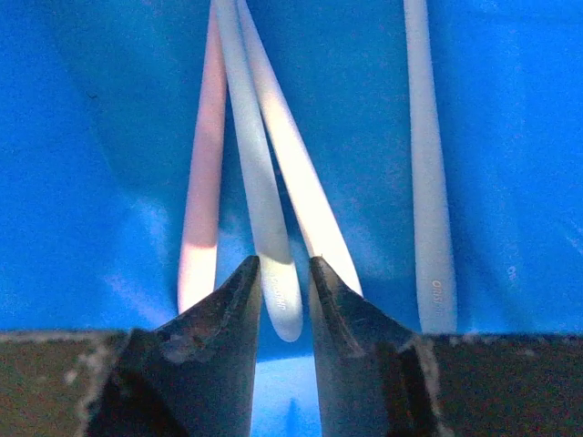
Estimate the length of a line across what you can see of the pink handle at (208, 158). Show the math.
Real span ≈ 1.1 cm
Edge pixels: (192, 157), (221, 159)
Apparent span = √((221 - 192)² + (159 - 157)²) = 29 px
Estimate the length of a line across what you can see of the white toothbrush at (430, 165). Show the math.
Real span ≈ 1.0 cm
Edge pixels: (411, 167), (442, 165)
Apparent span = √((442 - 411)² + (167 - 165)²) = 31 px
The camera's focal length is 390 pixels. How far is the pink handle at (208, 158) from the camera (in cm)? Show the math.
Depth = focal length · real span / apparent span = 390 · 1.1 / 29 = 14.8 cm
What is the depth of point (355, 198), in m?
0.144
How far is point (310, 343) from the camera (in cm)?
18.3
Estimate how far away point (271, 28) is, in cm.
12.2
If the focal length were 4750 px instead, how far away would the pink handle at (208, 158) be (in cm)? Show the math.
Depth = focal length · real span / apparent span = 4750 · 1.1 / 29 = 180.2 cm
